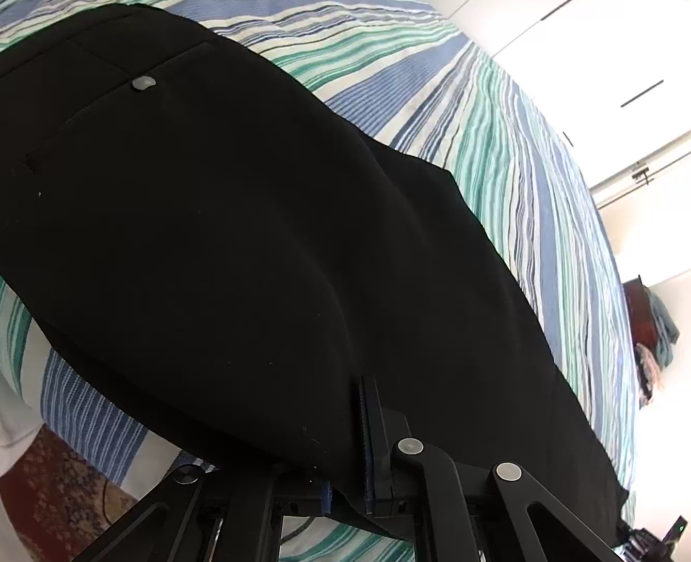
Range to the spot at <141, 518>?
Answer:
~1.7 in
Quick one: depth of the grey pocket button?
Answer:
~4.1 in
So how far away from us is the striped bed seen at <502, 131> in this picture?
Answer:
~20.1 in
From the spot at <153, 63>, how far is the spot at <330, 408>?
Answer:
~6.9 in
